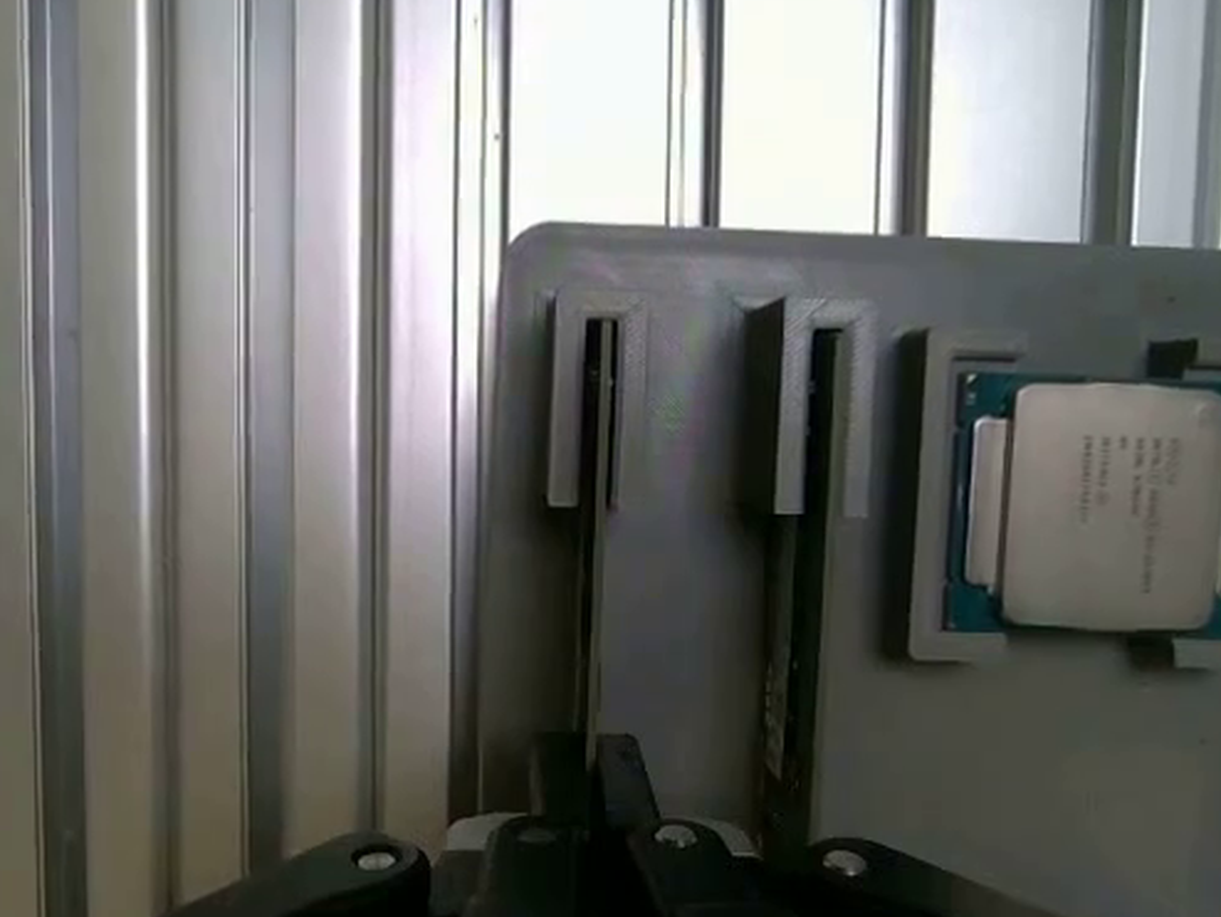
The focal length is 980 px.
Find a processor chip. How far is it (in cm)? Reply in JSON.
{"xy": [1101, 500], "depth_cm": 16.3}
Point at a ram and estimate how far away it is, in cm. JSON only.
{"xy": [594, 584], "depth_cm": 16.3}
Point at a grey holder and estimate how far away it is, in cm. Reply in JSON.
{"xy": [700, 624], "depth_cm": 17.7}
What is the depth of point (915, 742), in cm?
17.8
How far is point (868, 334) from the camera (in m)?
0.15
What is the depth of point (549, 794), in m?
0.12
